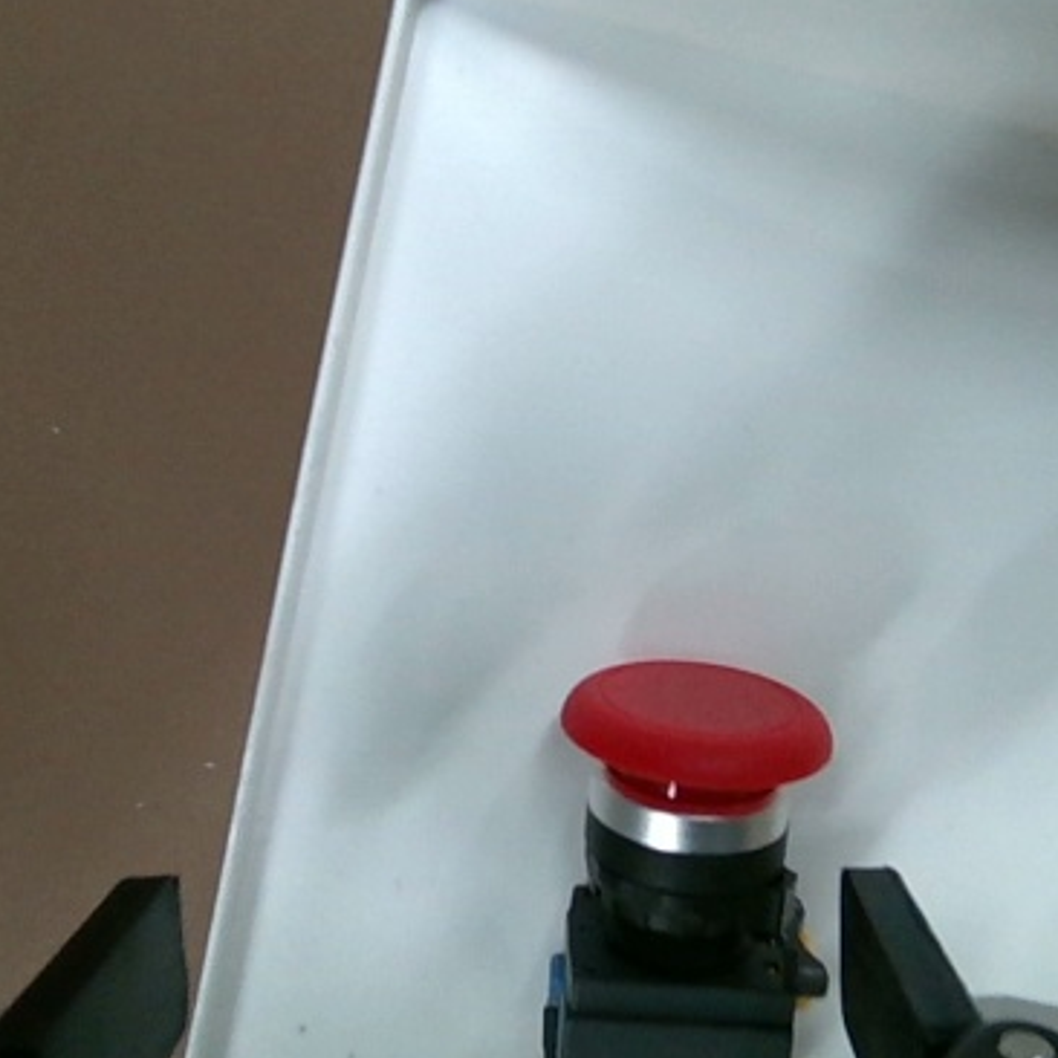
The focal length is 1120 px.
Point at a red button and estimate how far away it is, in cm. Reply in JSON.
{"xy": [698, 738], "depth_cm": 15.1}
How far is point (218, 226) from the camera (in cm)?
31.8
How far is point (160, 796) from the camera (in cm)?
34.2
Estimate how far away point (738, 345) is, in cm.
17.4
